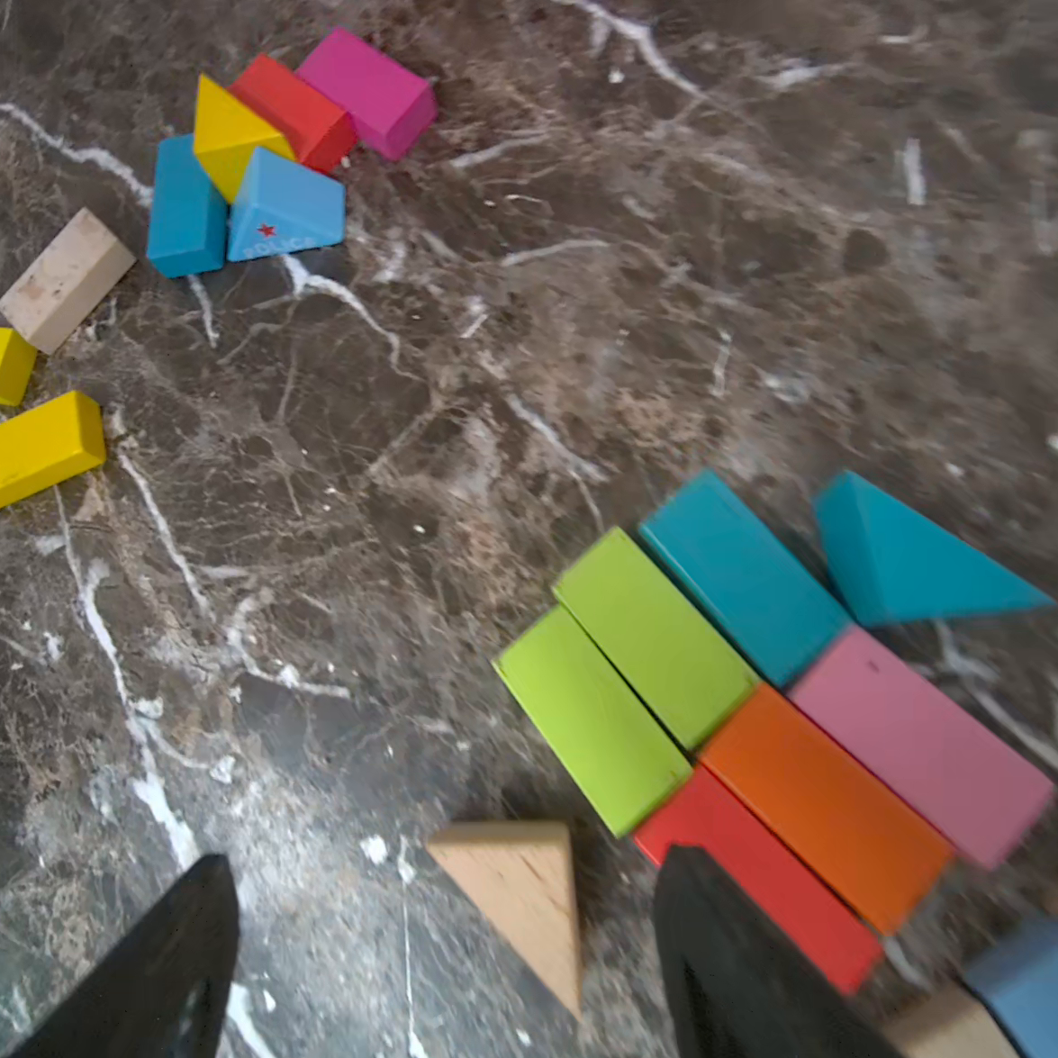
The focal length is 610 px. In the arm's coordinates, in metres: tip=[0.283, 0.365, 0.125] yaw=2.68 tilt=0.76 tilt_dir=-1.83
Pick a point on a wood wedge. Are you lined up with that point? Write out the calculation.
Wood wedge: pixel (516, 888)
Going straight down, the gripper lands at: (517, 798)
Gap right in the image ≈ 0.001 m
Gap up in the image ≈ -0.018 m
Image right, in the arm's axes = (cos(yaw), sin(yaw)) = (cos(2.68), sin(2.68)) = (-0.895, 0.445)
Image up, in the arm's axes = (-sin(yaw), cos(yaw)) = (-0.445, -0.895)
Move = gap right × image right + gap up × image up = 0.001 × (-0.895, 0.445) + (-0.018) × (-0.445, -0.895) = (0.007, 0.017) m
New position = tip + move = (0.283, 0.365) + (0.007, 0.017) = (0.290, 0.382) m
Length of the move = √(0.007² + 0.017²) = 0.018 m
Lined up (within 0.02 m)? 0.018 < 0.02, so yes
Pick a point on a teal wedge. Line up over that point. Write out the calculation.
Teal wedge: pixel (898, 561)
Going straight down, the gripper lands at: (517, 798)
Gap right in the image ≈ 0.108 m
Gap up in the image ≈ 0.063 m
Image right, in the arm's axes = (cos(yaw), sin(yaw)) = (cos(2.68), sin(2.68)) = (-0.895, 0.445)
Image up, in the arm's axes = (-sin(yaw), cos(yaw)) = (-0.445, -0.895)
Move = gap right × image right + gap up × image up = 0.108 × (-0.895, 0.445) + 0.063 × (-0.445, -0.895) = (-0.125, -0.008) m
New position = tip + move = (0.283, 0.365) + (-0.125, -0.008) = (0.158, 0.357) m
Length of the move = √((-0.125)² + (-0.008)²) = 0.125 m
Lined up before the move (within 0.02 m)? 0.125 ≥ 0.02, so no
